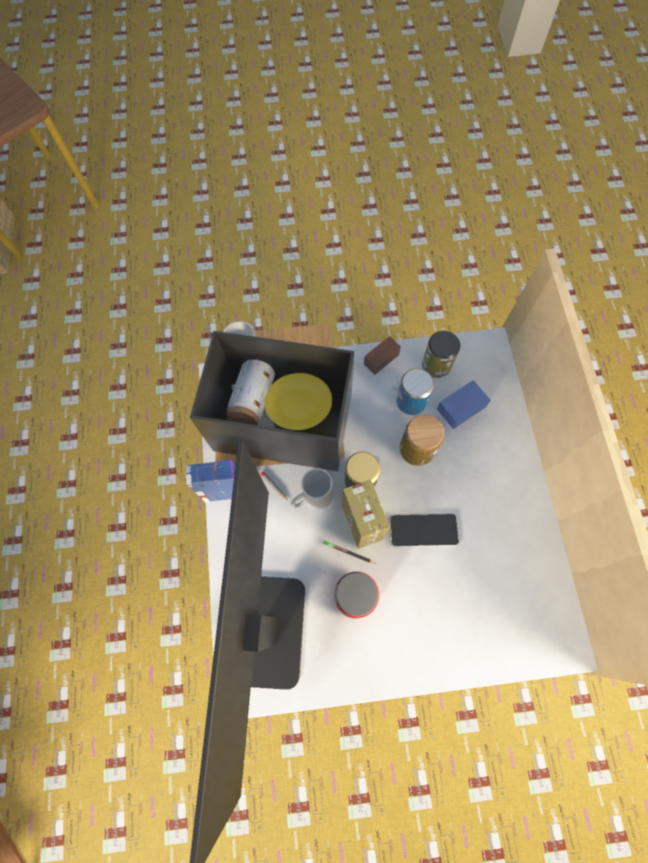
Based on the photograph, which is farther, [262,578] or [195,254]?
[195,254]

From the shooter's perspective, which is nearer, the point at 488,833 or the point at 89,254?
the point at 488,833

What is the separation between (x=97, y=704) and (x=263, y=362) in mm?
1223

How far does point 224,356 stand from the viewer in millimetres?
1228

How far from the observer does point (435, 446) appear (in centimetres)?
113.8

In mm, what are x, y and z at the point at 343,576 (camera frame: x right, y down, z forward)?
(39, 290, 1075)

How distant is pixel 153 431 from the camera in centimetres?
194.6

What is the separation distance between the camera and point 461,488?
1.236m

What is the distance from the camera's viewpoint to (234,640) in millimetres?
800

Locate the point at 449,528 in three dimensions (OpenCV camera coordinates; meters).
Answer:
(0.278, 0.216, 1.197)

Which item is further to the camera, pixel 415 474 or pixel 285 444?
pixel 415 474

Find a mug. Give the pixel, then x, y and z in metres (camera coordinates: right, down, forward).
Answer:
(315, 488), at (-0.020, 0.131, 1.238)

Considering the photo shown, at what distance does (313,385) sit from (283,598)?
1.523 ft

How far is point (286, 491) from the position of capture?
4.072 feet

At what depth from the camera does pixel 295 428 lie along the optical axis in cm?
112.7

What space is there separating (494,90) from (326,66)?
0.786 metres

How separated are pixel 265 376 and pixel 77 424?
1100 millimetres

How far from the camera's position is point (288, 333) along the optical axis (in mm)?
1380
